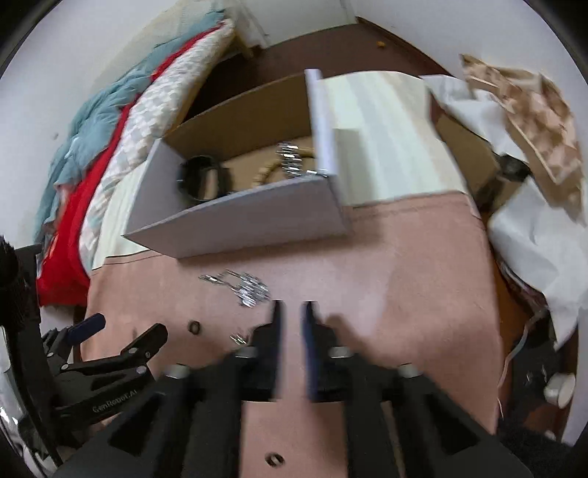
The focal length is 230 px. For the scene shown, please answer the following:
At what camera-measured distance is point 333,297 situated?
5.89 inches

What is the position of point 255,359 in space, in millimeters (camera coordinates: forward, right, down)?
(81, -14, 43)

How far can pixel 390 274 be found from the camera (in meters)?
0.140

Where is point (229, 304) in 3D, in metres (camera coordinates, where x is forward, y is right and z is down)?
(0.177, -0.052, 0.045)

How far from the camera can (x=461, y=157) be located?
455 mm

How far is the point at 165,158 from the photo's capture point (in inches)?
8.11

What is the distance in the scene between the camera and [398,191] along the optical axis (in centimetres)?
15.6

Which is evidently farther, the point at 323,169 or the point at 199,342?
the point at 199,342

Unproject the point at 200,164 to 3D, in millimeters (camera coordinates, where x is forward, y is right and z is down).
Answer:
(238, -108, -100)

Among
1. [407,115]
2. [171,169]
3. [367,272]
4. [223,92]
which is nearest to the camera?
[367,272]

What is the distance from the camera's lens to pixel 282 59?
1.238 metres

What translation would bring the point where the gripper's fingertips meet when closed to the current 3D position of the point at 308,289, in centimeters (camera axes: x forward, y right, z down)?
(2.9, 1.1, -0.9)

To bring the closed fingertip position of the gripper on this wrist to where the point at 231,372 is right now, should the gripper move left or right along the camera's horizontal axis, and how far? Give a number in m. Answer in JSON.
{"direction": "left", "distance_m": 0.023}

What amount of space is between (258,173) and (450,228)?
0.177 meters

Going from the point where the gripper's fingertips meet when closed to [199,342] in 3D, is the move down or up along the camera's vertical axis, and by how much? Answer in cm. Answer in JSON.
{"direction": "down", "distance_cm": 4.5}

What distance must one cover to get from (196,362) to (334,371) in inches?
5.93

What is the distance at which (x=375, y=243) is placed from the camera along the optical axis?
0.151 metres

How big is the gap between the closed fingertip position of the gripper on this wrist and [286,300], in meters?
0.033

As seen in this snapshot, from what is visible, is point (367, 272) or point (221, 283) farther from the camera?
point (221, 283)

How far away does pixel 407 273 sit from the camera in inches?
5.34

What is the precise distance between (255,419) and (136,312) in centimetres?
19.3

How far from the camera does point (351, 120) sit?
197mm

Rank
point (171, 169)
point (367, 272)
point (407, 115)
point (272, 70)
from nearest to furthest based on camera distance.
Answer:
point (367, 272)
point (407, 115)
point (171, 169)
point (272, 70)

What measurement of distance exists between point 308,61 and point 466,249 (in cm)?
157.2

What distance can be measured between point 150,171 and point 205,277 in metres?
0.125

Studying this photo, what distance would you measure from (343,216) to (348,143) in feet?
0.311

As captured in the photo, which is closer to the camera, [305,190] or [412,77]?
[305,190]
